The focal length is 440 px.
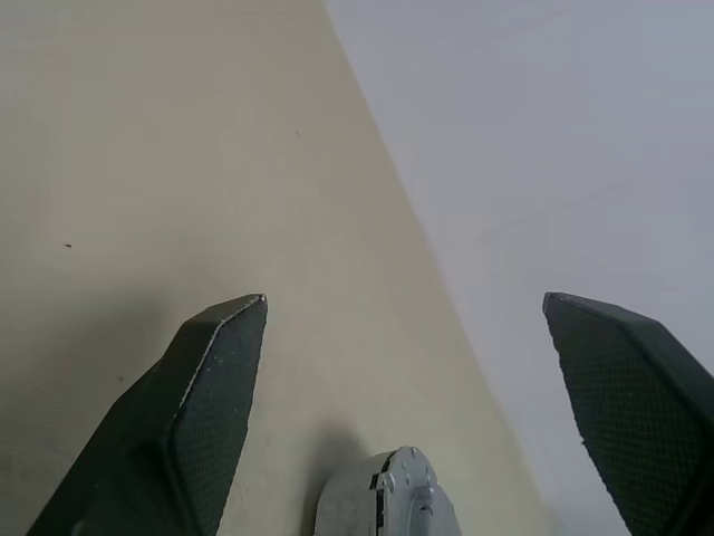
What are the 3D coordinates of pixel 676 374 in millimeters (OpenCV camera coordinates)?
(47, 15, 63)

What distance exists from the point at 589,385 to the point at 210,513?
7.1 centimetres

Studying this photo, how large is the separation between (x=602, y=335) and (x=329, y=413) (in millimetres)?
126

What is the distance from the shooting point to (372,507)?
0.460 ft

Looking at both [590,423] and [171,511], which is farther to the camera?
[590,423]

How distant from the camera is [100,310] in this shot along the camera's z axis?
99mm

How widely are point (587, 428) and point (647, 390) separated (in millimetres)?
20

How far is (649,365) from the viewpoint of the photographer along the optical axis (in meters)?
0.066

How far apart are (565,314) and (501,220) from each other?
0.568 meters

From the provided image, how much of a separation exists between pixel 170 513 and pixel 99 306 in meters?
0.057

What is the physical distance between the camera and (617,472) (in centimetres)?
7.3

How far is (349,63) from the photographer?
1.777 feet

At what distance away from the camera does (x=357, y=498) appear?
0.476 ft

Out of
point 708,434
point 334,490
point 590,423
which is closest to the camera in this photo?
point 708,434

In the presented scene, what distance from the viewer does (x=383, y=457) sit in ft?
0.521

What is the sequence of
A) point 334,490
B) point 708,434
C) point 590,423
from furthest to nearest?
1. point 334,490
2. point 590,423
3. point 708,434

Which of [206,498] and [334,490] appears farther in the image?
[334,490]

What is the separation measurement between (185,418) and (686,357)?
2.97 inches

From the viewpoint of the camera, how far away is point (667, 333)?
0.072 metres

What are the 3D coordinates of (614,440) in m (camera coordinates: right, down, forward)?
(0.044, 0.029, 0.074)

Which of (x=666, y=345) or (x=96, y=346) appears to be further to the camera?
(x=96, y=346)

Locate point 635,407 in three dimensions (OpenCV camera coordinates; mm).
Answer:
(44, 22, 69)

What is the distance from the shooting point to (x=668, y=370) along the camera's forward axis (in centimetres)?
6.4
